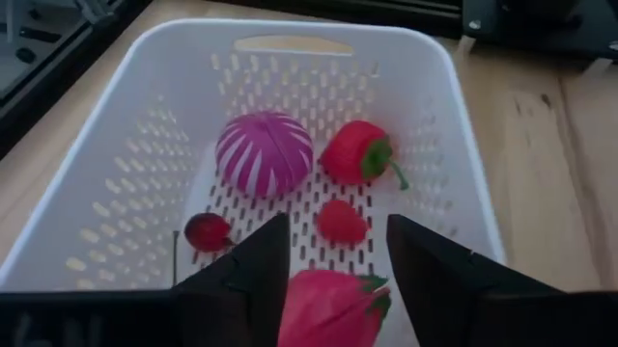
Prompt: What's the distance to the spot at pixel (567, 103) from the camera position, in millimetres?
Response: 245 mm.

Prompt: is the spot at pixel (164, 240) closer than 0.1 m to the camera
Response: No.

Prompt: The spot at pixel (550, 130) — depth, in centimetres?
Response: 23.0 cm.

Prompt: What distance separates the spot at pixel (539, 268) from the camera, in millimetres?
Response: 178 mm.

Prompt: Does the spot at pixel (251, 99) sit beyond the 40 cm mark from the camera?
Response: No.

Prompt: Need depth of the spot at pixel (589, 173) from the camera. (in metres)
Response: 0.211 m.

